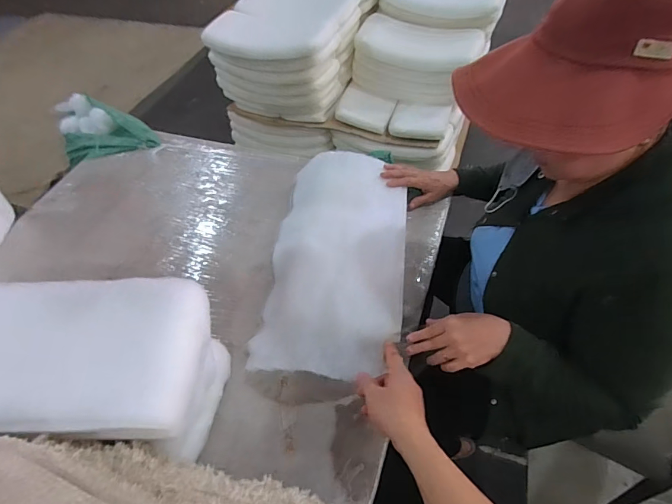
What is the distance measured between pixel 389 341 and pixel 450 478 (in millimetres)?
250

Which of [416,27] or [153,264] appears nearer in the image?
[153,264]

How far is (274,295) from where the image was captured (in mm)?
775

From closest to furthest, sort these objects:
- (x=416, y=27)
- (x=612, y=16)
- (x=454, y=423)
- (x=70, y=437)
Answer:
(x=612, y=16) → (x=70, y=437) → (x=454, y=423) → (x=416, y=27)

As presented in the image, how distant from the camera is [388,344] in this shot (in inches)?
24.92

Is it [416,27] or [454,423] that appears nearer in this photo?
[454,423]

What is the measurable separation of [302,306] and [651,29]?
55.5cm

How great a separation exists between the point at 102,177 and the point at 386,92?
3.519 feet

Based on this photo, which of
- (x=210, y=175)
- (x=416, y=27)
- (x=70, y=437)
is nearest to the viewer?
(x=70, y=437)

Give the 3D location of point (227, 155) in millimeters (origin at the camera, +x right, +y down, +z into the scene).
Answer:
(-299, -264, 1121)

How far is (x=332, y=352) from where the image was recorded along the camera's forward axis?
2.063 ft

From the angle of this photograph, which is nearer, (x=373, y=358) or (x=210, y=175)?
(x=373, y=358)

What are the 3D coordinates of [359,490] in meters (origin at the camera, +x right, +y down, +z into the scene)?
(0.034, 0.351, 0.569)

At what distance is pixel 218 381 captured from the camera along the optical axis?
0.637 meters

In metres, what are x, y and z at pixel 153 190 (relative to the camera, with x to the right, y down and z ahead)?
(-0.473, -0.155, 1.044)

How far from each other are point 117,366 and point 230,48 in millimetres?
1277

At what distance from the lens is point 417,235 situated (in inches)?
35.65

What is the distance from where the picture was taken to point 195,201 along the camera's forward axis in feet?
3.315

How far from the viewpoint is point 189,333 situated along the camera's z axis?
0.529m

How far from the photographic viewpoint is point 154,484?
447mm

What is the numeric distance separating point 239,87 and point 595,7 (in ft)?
4.446

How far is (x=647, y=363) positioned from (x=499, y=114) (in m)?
0.399

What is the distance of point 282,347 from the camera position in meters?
0.654
